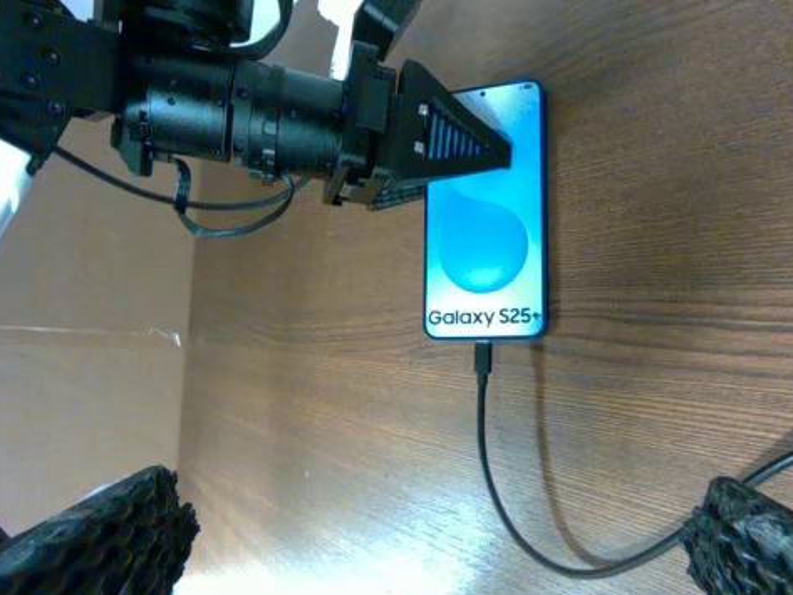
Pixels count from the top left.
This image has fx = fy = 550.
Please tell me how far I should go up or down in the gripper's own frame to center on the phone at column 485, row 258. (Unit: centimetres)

down: 4.4 centimetres

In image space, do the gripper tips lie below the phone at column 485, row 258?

yes

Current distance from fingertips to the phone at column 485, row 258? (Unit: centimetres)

24.6 centimetres

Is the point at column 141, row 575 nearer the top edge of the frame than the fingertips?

no

